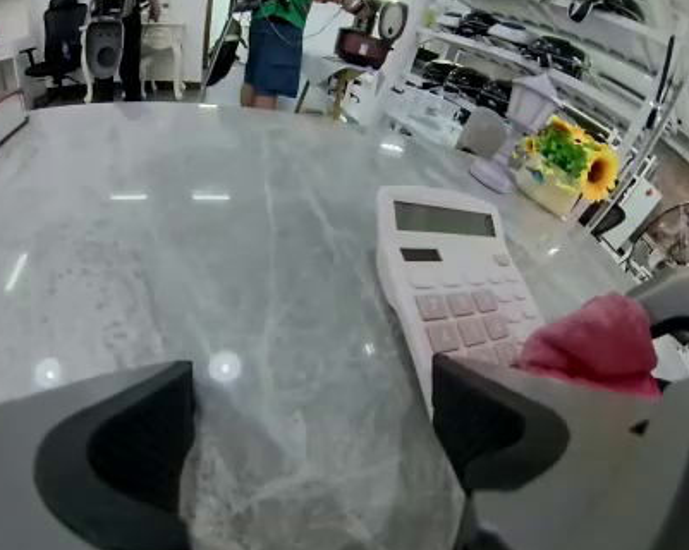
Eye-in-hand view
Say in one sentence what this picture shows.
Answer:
A gripper's view of a shiny marble table with a calculator, a pink cloth and some decorations, in a bright room with shelves and people in the background.
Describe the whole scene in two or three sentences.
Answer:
A robot gripper with dark fingertips reaches over a glossy grey marble table, with a white calculator with pink keys and a bunched pink cloth at its right side. Further back on the right are a pot of artificial-looking sunflowers and a pale lantern-shaped ornament. Behind the table are a person in dark shorts, a black office chair and shelves holding rows of dark objects.
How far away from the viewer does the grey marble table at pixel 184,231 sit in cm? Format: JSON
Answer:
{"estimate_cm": 14.3}
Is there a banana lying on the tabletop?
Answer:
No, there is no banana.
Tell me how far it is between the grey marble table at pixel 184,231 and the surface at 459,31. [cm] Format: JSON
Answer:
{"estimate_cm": 241.7}
